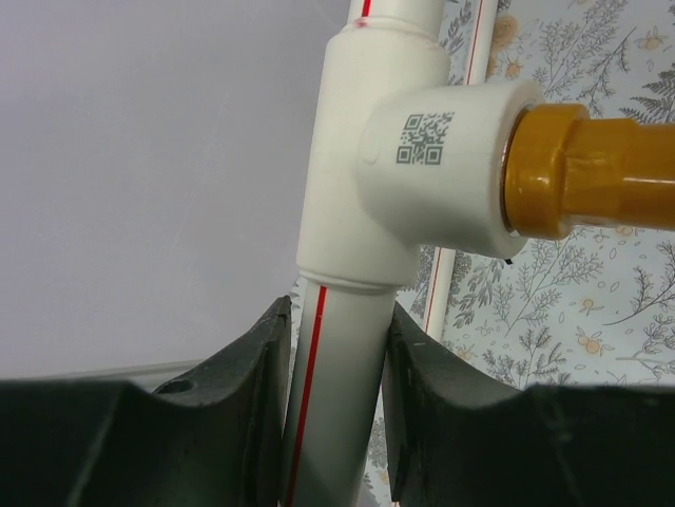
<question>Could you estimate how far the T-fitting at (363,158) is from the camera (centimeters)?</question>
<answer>10.0 centimeters</answer>
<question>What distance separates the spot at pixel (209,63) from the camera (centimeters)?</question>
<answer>45.1 centimeters</answer>
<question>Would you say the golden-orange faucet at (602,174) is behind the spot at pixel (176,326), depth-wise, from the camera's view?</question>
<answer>no</answer>
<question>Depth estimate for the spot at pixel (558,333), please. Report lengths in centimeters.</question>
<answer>42.4 centimeters</answer>
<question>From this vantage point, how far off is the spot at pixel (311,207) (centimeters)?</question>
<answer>11.0 centimeters</answer>
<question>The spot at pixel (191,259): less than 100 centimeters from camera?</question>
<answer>yes</answer>
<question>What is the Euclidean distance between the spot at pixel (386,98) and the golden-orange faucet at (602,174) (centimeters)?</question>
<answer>5.2 centimeters</answer>
